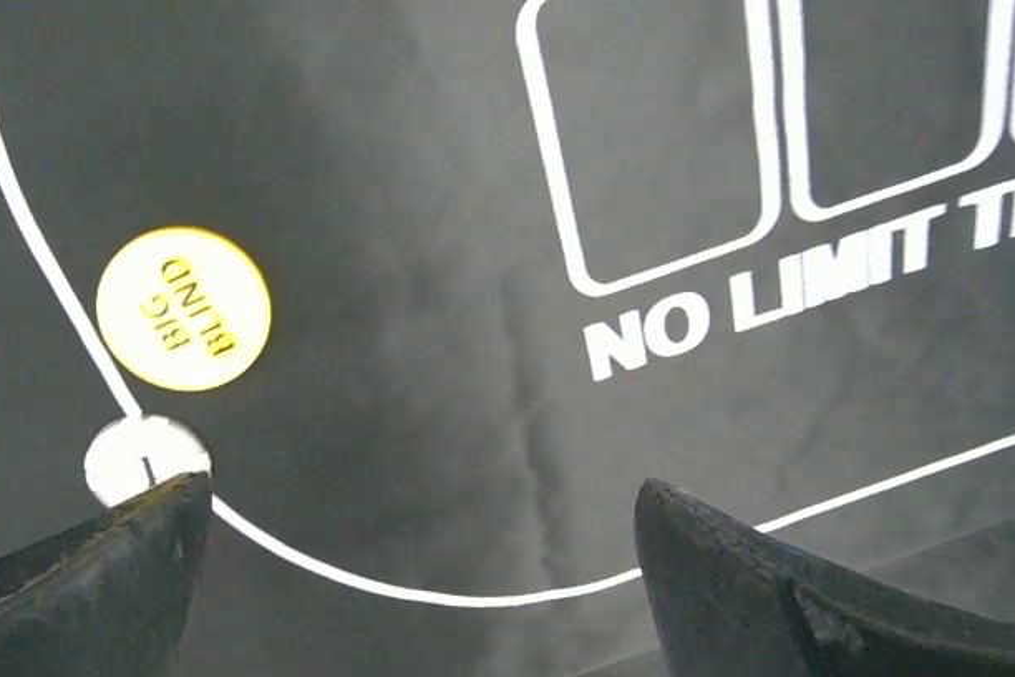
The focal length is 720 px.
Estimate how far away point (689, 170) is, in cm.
22.6
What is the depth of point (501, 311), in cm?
23.7
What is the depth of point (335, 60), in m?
0.197
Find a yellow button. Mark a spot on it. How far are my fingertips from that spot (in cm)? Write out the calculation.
Where the fingertips would meet: at (419, 490), depth: about 14.9 cm
Yellow button: at (183, 291), depth: about 21.3 cm
Ahead = object depth - fingertip depth = 21.3 - 14.9 = 6.4 cm
Right of the fingertips: about -7.1 cm
Down from the fingertips: about -5.2 cm
Straight-line distance = sqrt(ahead^2 + right^2 + down^2) = sqrt(6.4^2 + (-7.1)^2 + (-5.2)^2) = 10.9 cm
